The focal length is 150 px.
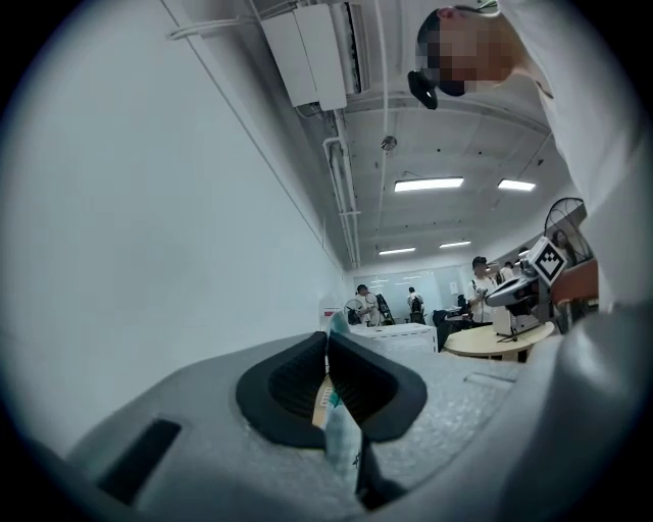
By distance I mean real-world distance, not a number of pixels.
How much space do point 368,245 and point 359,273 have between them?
3.719 ft

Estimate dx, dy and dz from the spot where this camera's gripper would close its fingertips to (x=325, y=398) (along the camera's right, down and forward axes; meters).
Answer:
(-0.010, 0.524, 0.392)

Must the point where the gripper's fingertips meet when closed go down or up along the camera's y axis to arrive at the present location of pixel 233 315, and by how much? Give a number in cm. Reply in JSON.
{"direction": "down", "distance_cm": 19.9}

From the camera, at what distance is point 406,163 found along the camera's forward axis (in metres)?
2.592

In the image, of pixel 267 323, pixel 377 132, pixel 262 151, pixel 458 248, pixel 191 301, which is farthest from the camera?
pixel 458 248

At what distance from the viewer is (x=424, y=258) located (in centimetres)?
506.3

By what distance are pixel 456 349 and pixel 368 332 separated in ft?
2.762

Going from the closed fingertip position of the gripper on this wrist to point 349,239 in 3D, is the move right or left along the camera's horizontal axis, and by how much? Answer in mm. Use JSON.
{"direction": "right", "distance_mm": 530}

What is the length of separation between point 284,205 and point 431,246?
5.770 meters

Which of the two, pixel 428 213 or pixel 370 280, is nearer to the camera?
pixel 428 213

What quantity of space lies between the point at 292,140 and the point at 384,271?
191.23 inches

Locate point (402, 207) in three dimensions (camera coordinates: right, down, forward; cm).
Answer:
(215.8, -144.1, 398.8)

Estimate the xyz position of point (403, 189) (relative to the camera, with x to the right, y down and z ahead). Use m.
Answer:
(1.232, -1.106, 2.188)

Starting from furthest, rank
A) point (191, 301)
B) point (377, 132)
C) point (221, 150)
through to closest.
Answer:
1. point (377, 132)
2. point (221, 150)
3. point (191, 301)

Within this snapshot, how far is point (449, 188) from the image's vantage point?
10.124 feet

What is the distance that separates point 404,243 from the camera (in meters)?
5.385

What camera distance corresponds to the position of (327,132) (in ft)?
6.339

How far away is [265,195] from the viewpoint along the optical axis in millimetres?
969

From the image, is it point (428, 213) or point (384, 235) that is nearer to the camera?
point (428, 213)

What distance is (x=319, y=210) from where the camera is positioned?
2672mm

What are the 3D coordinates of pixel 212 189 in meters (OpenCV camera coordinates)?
(-0.483, -0.294, 0.534)

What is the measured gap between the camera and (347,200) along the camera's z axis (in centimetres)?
253.4

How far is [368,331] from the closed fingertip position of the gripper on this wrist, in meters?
0.667

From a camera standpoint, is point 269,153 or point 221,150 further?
point 269,153

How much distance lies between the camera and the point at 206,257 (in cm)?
50.0

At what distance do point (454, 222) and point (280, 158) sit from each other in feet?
19.774

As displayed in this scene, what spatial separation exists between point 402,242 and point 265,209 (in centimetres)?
552.4
